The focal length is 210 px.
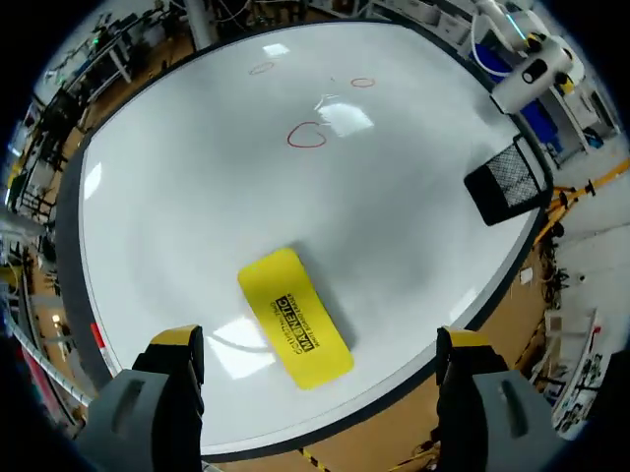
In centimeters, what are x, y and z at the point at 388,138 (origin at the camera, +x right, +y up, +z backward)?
(7.9, 11.9, -21.0)

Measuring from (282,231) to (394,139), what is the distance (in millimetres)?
166

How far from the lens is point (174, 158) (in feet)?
0.604

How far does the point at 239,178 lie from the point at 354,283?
0.481 ft

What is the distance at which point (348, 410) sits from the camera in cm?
15.2

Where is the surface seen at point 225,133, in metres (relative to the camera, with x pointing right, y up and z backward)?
(-0.106, 0.121, -0.195)

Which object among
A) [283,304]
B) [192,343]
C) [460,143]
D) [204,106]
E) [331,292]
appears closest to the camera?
[192,343]

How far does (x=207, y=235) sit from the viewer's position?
0.172 m

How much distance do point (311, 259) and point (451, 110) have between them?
1.070ft

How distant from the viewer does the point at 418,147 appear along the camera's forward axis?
0.213 metres

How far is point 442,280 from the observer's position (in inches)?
7.24

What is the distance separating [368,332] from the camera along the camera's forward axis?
6.65 inches

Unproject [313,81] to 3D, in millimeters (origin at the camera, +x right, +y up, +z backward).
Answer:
(-9, 217, -221)

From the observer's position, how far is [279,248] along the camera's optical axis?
0.579ft

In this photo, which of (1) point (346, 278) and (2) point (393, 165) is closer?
(1) point (346, 278)

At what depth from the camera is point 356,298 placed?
0.570 feet

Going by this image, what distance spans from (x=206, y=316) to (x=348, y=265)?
13.8 centimetres

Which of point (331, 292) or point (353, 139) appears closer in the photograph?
point (331, 292)

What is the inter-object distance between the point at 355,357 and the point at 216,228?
173mm

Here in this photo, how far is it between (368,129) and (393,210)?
102 millimetres

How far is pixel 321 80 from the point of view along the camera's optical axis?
22.3 cm

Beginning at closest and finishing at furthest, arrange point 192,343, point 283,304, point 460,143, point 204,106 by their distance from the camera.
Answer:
point 192,343
point 283,304
point 204,106
point 460,143

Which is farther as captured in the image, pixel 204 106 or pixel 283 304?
pixel 204 106
